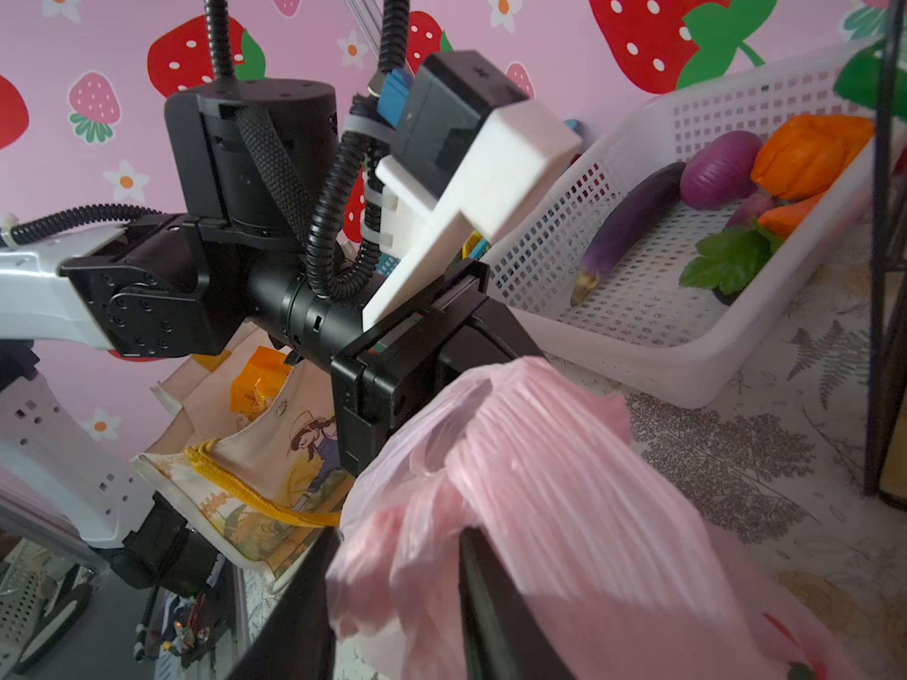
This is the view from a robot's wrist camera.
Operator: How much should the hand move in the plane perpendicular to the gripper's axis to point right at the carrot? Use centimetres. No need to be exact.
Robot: 29 right, 3 up
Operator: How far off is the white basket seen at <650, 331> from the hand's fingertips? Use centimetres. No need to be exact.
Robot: 37
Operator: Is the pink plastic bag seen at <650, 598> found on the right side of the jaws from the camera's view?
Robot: yes
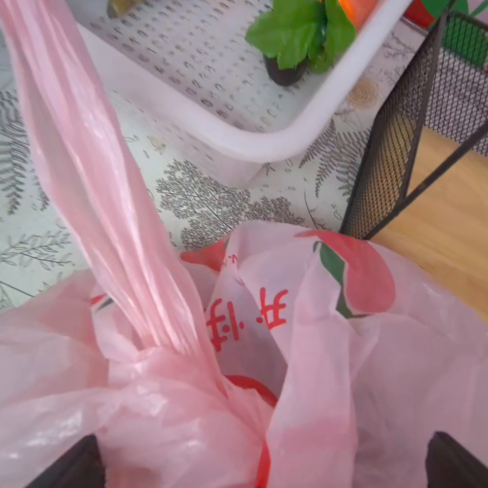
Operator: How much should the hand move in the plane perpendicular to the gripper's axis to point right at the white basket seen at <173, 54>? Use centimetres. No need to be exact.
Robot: 7 left, 11 up
